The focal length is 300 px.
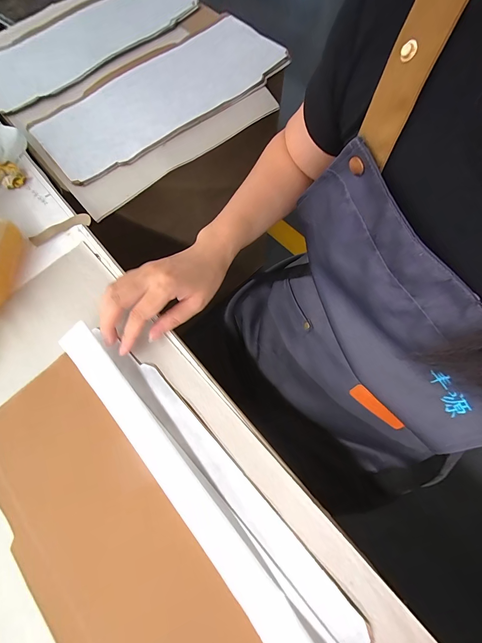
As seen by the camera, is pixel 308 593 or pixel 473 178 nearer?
pixel 473 178

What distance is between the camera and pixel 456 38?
0.555 ft

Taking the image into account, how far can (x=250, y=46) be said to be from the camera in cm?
52.3

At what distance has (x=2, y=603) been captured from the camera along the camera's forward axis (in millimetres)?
255

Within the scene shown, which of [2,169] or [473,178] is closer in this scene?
[473,178]

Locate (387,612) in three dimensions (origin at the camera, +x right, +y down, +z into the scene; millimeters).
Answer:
(114, 226, 250)

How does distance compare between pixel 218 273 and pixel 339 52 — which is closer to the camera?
pixel 339 52

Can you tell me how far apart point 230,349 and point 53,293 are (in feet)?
0.88

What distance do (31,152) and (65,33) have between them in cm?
35.1

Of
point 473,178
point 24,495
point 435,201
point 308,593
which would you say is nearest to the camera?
point 473,178

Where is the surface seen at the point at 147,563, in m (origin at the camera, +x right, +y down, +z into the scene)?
(-0.089, 0.228, 0.292)

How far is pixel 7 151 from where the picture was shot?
40.1cm

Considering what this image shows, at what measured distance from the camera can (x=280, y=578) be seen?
10.28 inches

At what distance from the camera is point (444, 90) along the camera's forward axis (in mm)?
182

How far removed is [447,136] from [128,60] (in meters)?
0.59

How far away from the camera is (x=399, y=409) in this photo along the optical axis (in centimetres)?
28.5

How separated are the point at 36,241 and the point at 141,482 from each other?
313mm

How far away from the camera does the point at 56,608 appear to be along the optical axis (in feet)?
0.85

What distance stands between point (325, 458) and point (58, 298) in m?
0.42

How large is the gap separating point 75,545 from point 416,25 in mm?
471

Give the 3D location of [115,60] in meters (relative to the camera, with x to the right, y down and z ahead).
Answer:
(-0.222, -0.463, 0.513)

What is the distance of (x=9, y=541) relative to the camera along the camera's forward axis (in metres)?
0.27

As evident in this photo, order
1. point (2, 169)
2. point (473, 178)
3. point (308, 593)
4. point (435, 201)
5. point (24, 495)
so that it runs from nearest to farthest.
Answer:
1. point (473, 178)
2. point (435, 201)
3. point (308, 593)
4. point (24, 495)
5. point (2, 169)
